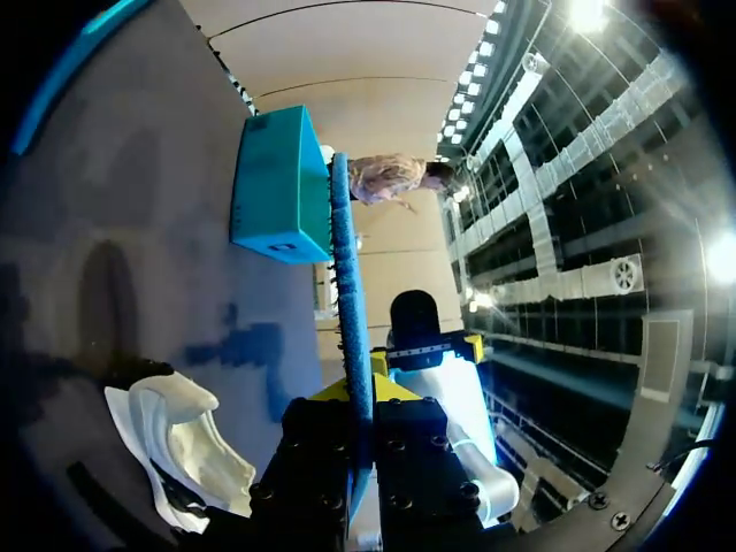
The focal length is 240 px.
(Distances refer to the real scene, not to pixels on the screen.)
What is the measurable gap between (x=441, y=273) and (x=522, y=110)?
450.1 centimetres

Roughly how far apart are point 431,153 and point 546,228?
3.063 m

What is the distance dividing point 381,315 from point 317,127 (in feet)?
6.423

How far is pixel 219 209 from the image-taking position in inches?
14.00

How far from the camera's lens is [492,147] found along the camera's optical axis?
4.712 meters

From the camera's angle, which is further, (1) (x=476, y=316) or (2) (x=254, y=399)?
(1) (x=476, y=316)

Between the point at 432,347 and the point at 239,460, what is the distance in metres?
0.274

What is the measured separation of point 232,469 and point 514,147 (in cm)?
600.8

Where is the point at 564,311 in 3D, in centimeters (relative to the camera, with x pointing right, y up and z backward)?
(396.4, -58.9, -365.3)

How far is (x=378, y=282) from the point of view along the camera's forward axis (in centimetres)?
244.0

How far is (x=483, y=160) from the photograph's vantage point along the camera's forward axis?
17.055 ft

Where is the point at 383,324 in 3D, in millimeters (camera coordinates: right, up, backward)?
(167, -414, -2302)

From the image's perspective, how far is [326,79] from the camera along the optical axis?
1.399 metres

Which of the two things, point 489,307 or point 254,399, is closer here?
point 254,399

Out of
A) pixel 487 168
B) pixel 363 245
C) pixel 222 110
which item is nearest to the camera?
pixel 222 110

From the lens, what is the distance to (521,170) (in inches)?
158.27

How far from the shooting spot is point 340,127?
201.6 cm

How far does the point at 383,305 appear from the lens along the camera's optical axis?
2366 millimetres

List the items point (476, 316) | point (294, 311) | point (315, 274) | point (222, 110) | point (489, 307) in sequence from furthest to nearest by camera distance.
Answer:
1. point (476, 316)
2. point (489, 307)
3. point (315, 274)
4. point (294, 311)
5. point (222, 110)

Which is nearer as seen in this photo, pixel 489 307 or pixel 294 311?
pixel 294 311

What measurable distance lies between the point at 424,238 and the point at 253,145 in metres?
2.349

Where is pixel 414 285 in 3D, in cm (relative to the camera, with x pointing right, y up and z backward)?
(48.9, -4.2, -241.8)

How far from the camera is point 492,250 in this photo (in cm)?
572.5
